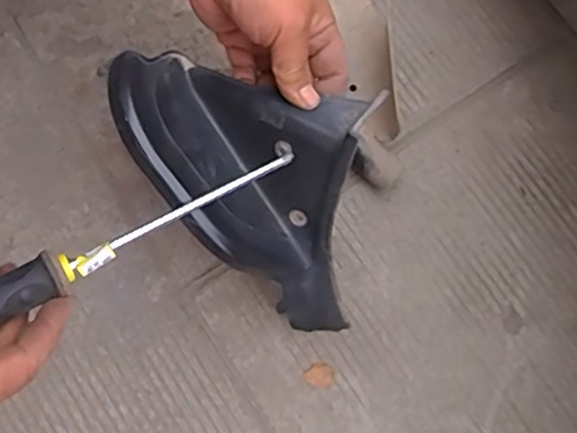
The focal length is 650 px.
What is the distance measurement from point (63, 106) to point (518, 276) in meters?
0.398

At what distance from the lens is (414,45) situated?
0.577 meters

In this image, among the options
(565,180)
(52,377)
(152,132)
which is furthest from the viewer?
(565,180)

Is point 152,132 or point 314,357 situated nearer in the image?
point 152,132

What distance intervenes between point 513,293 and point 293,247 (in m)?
0.203

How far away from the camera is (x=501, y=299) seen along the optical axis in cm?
55.1

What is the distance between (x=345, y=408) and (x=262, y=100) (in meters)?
0.252

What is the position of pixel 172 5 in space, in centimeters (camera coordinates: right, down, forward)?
(-10.3, -18.7, 55.5)

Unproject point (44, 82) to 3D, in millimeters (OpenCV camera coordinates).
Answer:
(-209, -114, 527)

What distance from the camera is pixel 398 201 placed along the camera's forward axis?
554 millimetres

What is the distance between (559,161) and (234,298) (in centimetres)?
29.7

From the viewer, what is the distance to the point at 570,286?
56.1 centimetres

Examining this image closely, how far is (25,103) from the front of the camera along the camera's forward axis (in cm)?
52.3

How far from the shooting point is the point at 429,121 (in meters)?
0.570

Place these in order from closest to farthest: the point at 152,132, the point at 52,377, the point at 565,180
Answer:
the point at 152,132 < the point at 52,377 < the point at 565,180

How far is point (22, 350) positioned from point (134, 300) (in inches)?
7.94

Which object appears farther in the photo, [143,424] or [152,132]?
[143,424]

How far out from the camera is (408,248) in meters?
0.548

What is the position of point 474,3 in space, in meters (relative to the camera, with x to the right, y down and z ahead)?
(0.166, -0.193, 0.594)

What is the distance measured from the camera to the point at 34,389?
49.5cm

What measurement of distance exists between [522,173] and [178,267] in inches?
11.76

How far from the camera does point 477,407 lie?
535 mm
